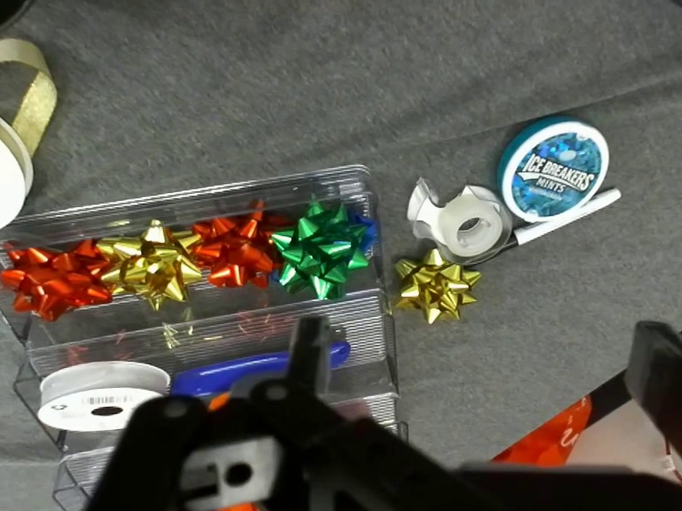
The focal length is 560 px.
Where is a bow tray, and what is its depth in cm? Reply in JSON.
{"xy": [195, 193], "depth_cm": 37.3}
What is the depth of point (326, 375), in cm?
13.2
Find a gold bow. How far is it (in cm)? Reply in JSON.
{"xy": [436, 287], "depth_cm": 43.2}
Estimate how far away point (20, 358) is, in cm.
43.0
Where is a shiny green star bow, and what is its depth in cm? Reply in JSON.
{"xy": [322, 248], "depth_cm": 37.1}
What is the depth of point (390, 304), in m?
0.47
